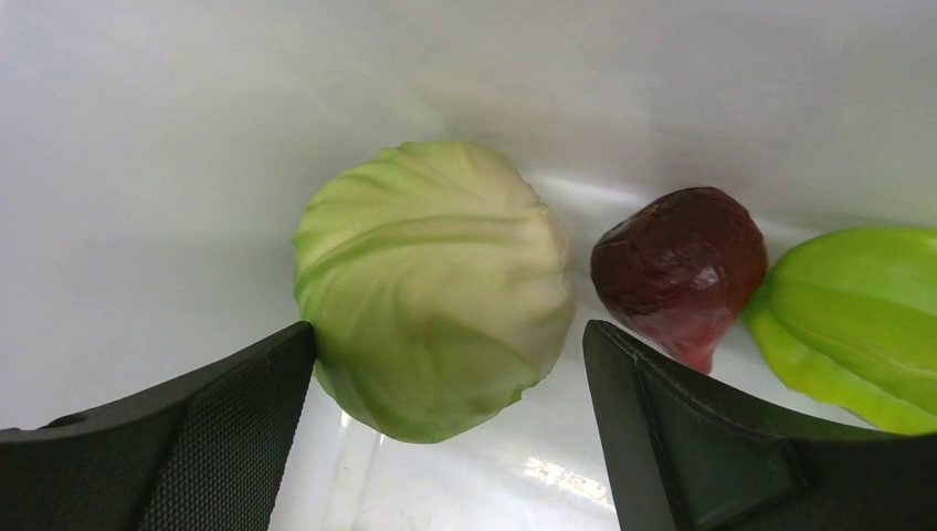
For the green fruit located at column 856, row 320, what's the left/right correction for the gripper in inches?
Something like 4.0 in right.
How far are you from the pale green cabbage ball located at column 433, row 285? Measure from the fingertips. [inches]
My estimate: 1.0 in.
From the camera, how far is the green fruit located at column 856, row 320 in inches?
I'd estimate 4.6 in.
